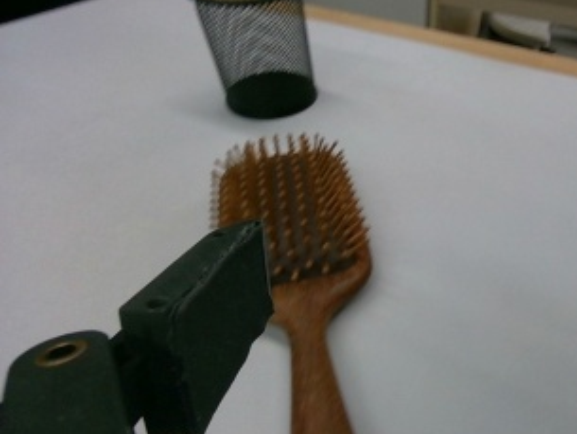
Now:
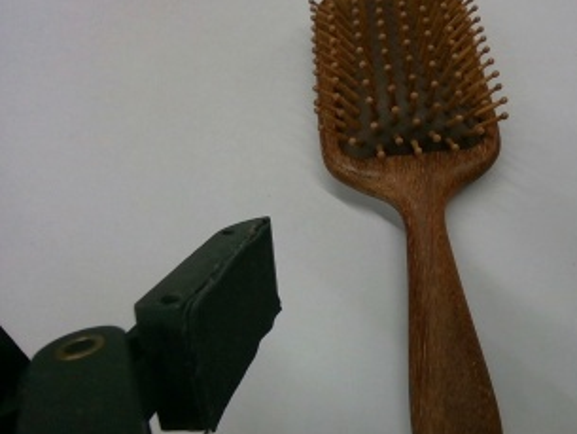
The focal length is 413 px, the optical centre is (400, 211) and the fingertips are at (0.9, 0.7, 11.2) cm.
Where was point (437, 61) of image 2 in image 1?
[308, 204]
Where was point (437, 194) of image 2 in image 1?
[317, 312]
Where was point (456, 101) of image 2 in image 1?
[329, 233]
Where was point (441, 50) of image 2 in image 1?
[311, 196]
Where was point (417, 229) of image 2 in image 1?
[299, 343]
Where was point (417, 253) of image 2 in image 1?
[298, 365]
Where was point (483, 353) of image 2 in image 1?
out of view
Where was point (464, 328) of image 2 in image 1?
[339, 428]
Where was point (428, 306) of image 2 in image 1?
[306, 411]
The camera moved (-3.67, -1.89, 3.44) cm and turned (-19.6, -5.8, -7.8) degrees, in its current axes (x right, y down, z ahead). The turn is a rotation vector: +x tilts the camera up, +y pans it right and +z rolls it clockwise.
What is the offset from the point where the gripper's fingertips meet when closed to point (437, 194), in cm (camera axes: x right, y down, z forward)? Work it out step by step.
Same point in image 1: (317, 312)
Lens distortion: small
Corrected for the turn = (317, 312) rotated by (19.6, 5.8, 7.8) degrees = (358, 160)
Shift in x = 358 - 437 = -79 px
Pixels from centre = 358 - 400 = -42 px
Depth = (focal length × move right - pixels from centre × move ahead) / shift = (413 × (-3.67) - (-42) × 3.44) / (-79) = (-1515.71 - (-144.48)) / (-79) = -1371.23 / (-79) = 17.4 cm
Right of the camera = (x - centre x) × depth / focal length = (437 - 400) × 17.4 / 413 = 1.6 cm
Down from the camera = (y - centre y) × depth / focal length = (194 - 211) × 17.4 / 413 = -0.7 cm
Offset = (right, down, depth) - fingertips = (1.6, -0.7, 17.4) - (0.9, 0.7, 11.2) = (0.7, -1.4, 6.2) cm
Between the fingers? no
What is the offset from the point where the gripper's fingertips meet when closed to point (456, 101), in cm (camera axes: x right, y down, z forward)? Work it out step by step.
Same point in image 1: (329, 233)
Lens distortion: small
Corrected for the turn = (329, 233) rotated by (19.6, 5.8, 7.8) degrees = (377, 82)
Shift in x = 377 - 456 = -79 px
Pixels from centre = 377 - 400 = -23 px
Depth = (focal length × move right - pixels from centre × move ahead) / shift = (413 × (-3.67) - (-23) × 3.44) / (-79) = (-1515.71 - (-79.12)) / (-79) = -1436.59 / (-79) = 18.2 cm
Right of the camera = (x - centre x) × depth / focal length = (456 - 400) × 18.2 / 413 = 2.5 cm
Down from the camera = (y - centre y) × depth / focal length = (101 - 211) × 18.2 / 413 = -4.8 cm
Offset = (right, down, depth) - fingertips = (2.5, -4.8, 18.2) - (0.9, 0.7, 11.2) = (1.6, -5.5, 7.0) cm
Between the fingers? no
